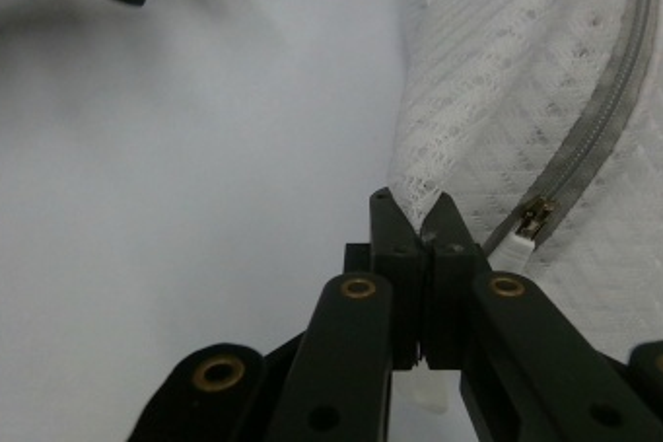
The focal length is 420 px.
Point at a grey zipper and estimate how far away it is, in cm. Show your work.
Pixel: (533, 221)
Opposite edges: (526, 238), (656, 0)
Apparent span = √((656 - 526)² + (238 - 0)²) = 271 px
Actual span ≈ 7.2 cm
Distance from the camera = focal length · actual span / apparent span = 420 · 7.2 / 271 = 11.2 cm
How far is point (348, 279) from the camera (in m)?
0.077
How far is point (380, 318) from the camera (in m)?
0.067
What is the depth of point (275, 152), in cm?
21.3
